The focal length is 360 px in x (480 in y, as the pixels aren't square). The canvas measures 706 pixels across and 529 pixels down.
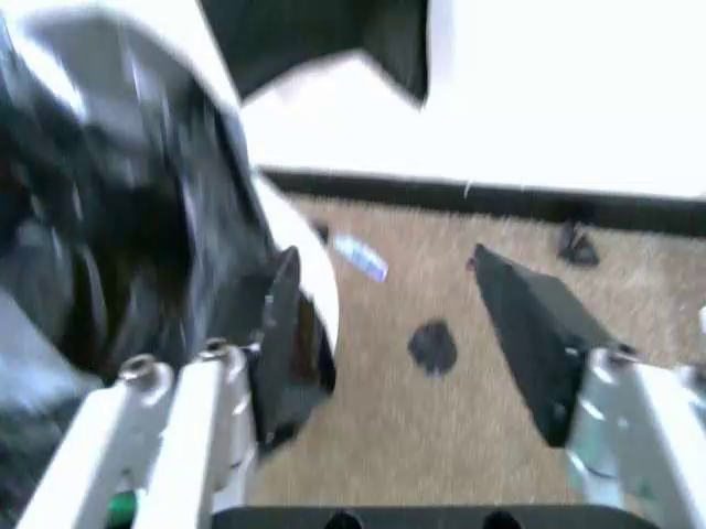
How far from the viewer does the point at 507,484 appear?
1.342 feet

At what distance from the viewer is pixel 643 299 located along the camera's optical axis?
0.47 m

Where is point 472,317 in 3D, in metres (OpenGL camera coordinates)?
(0.182, -0.057, -0.514)

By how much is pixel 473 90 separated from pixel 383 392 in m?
0.32

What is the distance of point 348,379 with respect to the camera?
51.2 cm

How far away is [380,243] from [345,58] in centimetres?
22.7

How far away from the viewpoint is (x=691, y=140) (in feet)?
1.37

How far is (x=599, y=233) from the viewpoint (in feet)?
1.73

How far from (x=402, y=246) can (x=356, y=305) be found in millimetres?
109

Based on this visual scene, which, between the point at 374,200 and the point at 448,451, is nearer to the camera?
the point at 448,451

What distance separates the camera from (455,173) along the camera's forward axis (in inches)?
21.89

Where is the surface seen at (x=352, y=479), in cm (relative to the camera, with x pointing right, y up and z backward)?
(0.8, -20.3, -44.8)

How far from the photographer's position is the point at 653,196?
481 mm

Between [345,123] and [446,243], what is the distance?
21.4 centimetres

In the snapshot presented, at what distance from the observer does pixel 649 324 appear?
0.46 meters

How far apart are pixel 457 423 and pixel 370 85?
36.2 cm

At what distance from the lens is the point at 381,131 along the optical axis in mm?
551

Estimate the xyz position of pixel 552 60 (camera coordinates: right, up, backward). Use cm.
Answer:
(23.8, 17.8, -41.0)

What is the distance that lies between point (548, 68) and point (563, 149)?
96mm

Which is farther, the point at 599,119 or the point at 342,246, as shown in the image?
the point at 342,246

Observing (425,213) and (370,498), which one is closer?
(370,498)
